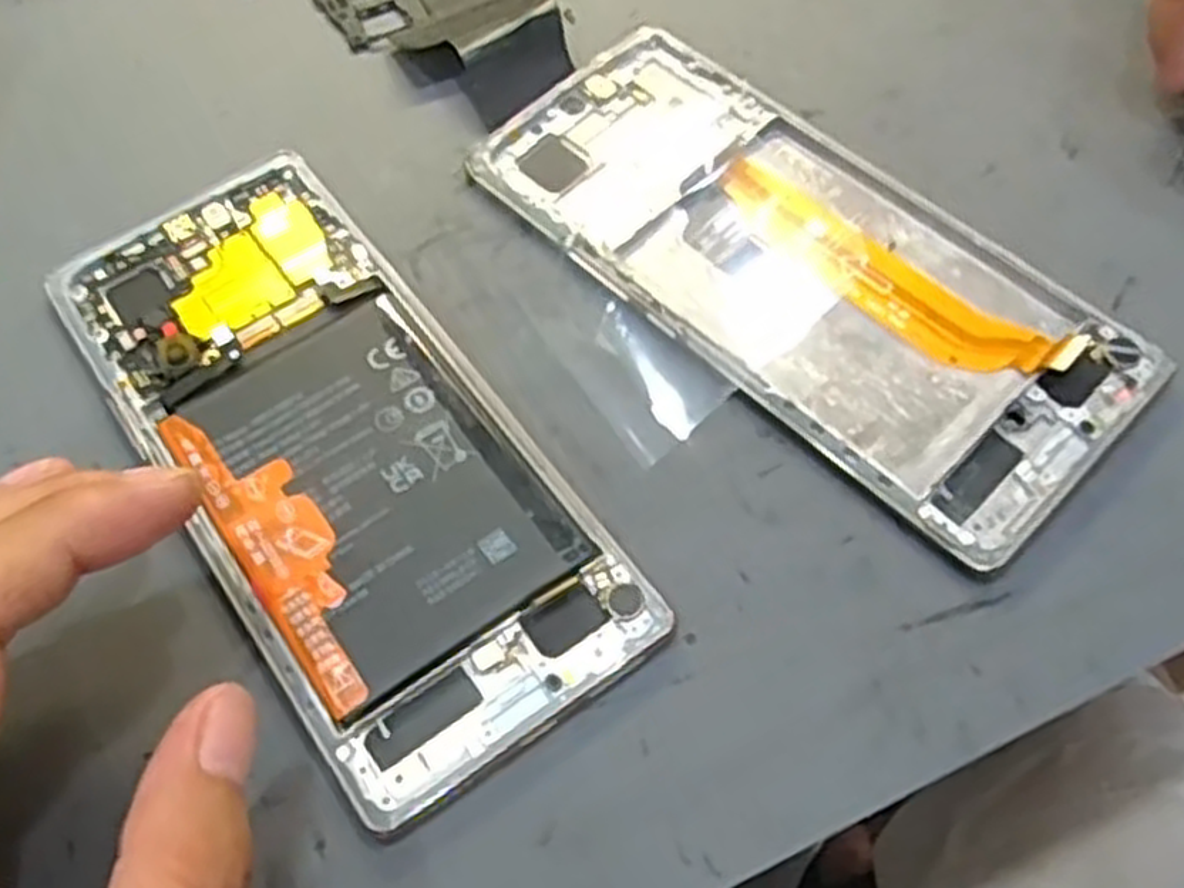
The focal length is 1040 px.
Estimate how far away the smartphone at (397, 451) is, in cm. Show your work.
Edges: (175, 206), (533, 739)
Actual size across the view ≈ 14.3 cm
Size in the image = √((533 - 175)² + (739 - 206)²) = 642 px
Depth = focal length · actual size / size in the image = 1040 · 14.3 / 642 = 23.2 cm
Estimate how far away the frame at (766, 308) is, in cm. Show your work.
Edges: (573, 71), (1087, 473)
Actual size across the view ≈ 15.7 cm
Size in the image = √((1087 - 573)² + (473 - 71)²) = 653 px
Depth = focal length · actual size / size in the image = 1040 · 15.7 / 653 = 25.0 cm
